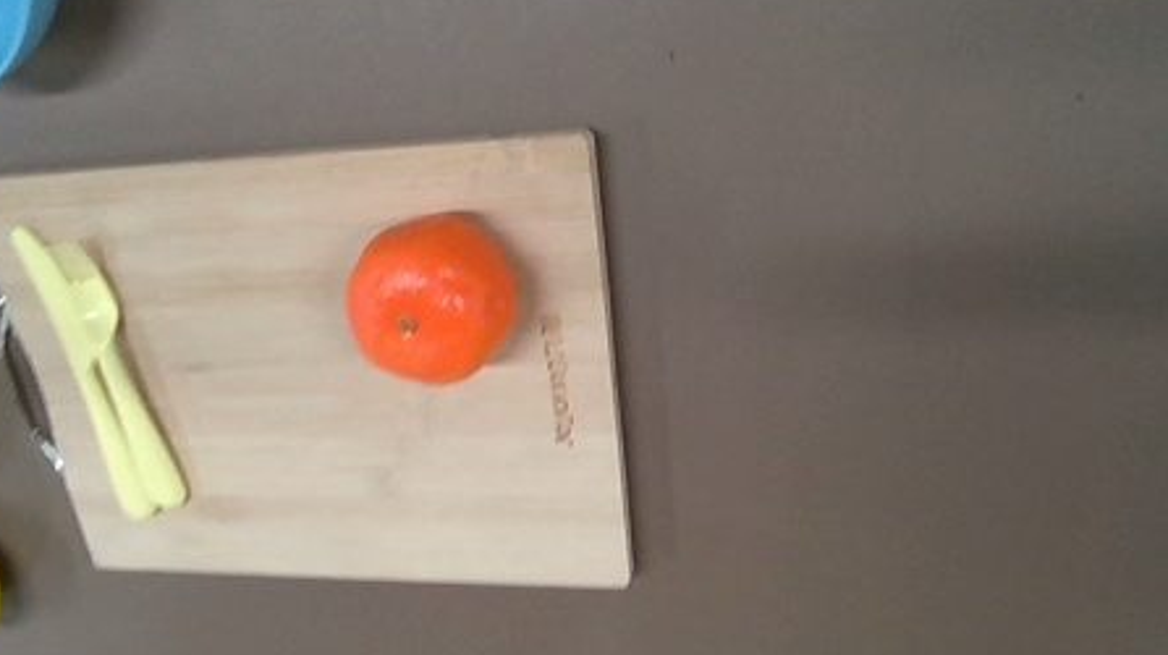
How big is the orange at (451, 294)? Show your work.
True size ~ 7.5 cm
Edge pixels: (351, 328), (512, 274)
Size in the image = sqrt((512 - 351)**2 + (328 - 274)**2) = 170 px
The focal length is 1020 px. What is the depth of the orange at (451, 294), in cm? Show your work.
Distance from the camera = focal length * true size / size in the image = 1020 * 7.5 / 170 = 45.0 cm
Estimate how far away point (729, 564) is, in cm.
53.9
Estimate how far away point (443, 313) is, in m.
0.438
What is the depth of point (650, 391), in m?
0.506
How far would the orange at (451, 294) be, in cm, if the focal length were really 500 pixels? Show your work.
Distance from the camera = focal length * true size / size in the image = 500 * 7.5 / 170 = 22.1 cm
